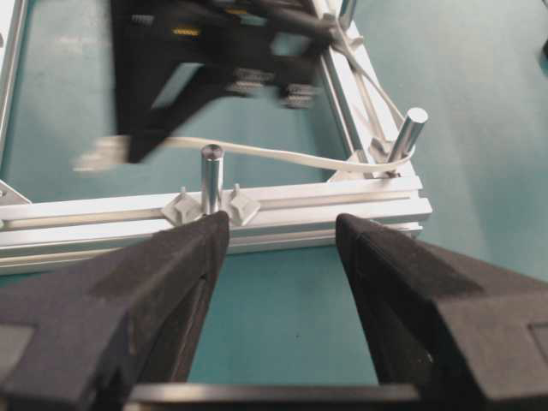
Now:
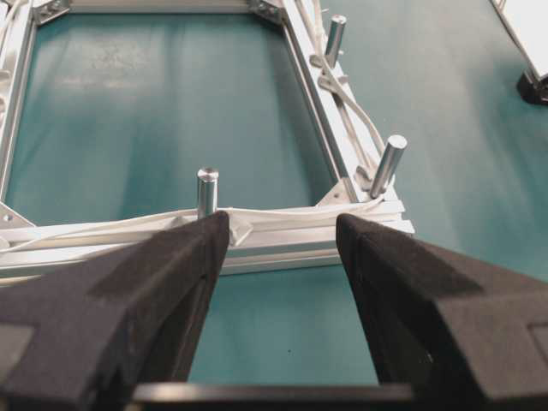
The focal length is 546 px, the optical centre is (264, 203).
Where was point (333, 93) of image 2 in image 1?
[348, 60]
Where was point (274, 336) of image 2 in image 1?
[282, 320]
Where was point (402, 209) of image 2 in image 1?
[420, 186]
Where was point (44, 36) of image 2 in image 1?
out of view
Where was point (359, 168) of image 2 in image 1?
[374, 140]
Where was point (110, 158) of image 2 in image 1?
[110, 127]
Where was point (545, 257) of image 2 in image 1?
out of view
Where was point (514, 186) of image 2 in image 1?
[537, 158]
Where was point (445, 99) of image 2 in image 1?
[467, 62]
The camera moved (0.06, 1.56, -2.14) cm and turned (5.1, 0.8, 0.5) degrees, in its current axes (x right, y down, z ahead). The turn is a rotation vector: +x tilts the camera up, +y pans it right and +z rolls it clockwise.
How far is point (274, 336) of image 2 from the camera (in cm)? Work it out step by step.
Same point in image 1: (282, 320)
Lens distortion: small
With the camera's turn undone = (282, 320) rotated by (-5.1, -0.8, -0.5) degrees = (276, 372)
Shift in y = 372 - 336 = 36 px
Pixels from centre = 372 - 203 = 169 px
Depth = (focal length × move down - pixels from centre × move ahead) / shift = (546 × 1.56 - 169 × (-2.14)) / 36 = (851.76 - (-361.66)) / 36 = 1213.42 / 36 = 33.7 cm
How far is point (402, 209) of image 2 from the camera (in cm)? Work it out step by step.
Same point in image 1: (420, 186)
Lens distortion: small
With the camera's turn undone = (420, 186) rotated by (-5.1, -0.8, -0.5) degrees = (412, 233)
Shift in y = 233 - 209 = 24 px
Pixels from centre = 233 - 203 = 30 px
Depth = (focal length × move down - pixels from centre × move ahead) / shift = (546 × 1.56 - 30 × (-2.14)) / 24 = (851.76 - (-64.2)) / 24 = 915.96 / 24 = 38.2 cm
